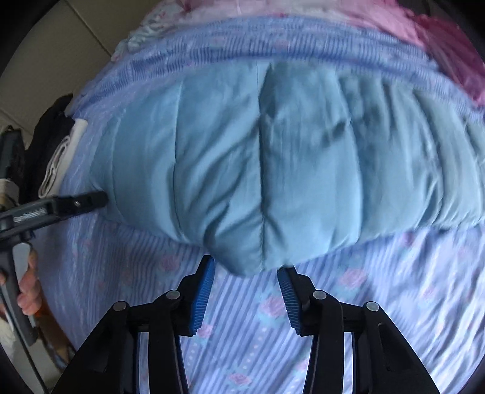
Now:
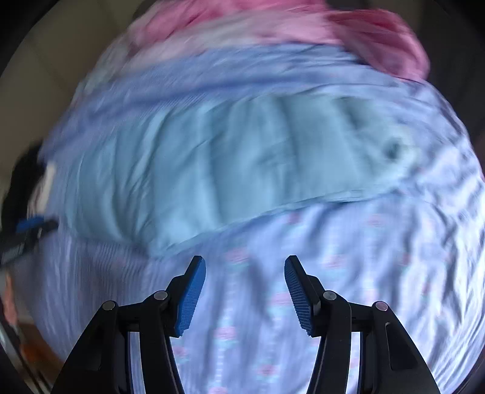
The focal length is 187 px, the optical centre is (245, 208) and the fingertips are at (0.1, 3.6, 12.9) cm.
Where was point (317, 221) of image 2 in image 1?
[423, 247]
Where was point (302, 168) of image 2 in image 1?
[448, 187]
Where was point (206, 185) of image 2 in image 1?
[359, 183]
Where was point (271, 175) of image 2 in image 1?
[423, 187]
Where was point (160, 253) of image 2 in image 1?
[261, 269]
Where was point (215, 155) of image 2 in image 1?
[361, 143]
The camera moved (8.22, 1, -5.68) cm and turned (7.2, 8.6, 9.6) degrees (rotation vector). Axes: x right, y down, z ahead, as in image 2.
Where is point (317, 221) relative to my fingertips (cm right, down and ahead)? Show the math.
Match in image 1: (423, 247)
Lens distortion: too large to triangulate
Depth ≈ 18.8 cm
Right of the camera ≈ 7.7 cm
Down from the camera ≈ 1.4 cm
Offset = (right, down, depth) − fingertips = (7.7, 1.4, 18.8) − (0.1, 3.6, 12.9) = (7.6, -2.2, 5.9) cm
Between the fingers? no
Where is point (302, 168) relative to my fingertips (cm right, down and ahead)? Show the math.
Match in image 1: (448, 187)
Lens distortion: too large to triangulate
Depth ≈ 16.6 cm
Right of the camera ≈ 5.3 cm
Down from the camera ≈ -3.7 cm
Offset = (right, down, depth) − fingertips = (5.3, -3.7, 16.6) − (0.1, 3.6, 12.9) = (5.2, -7.3, 3.7) cm
Between the fingers? no
